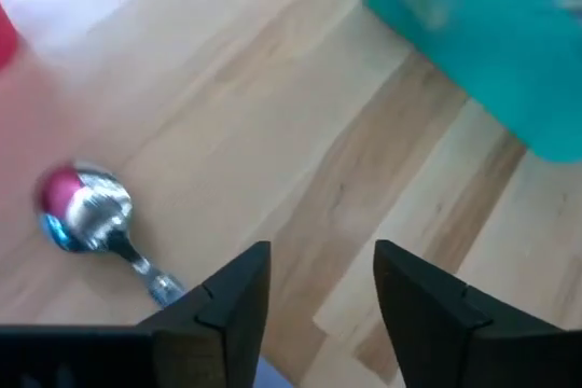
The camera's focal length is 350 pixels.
the iridescent spoon at [83, 197] above/below tool axis (wrist cam) (m; use signs: + is down) ... -0.005
the iridescent spoon at [83, 197] side-to-side offset (m; positive means right) ... -0.100
fingertips to the iridescent spoon at [83, 197] along approach axis (m) ... 0.041
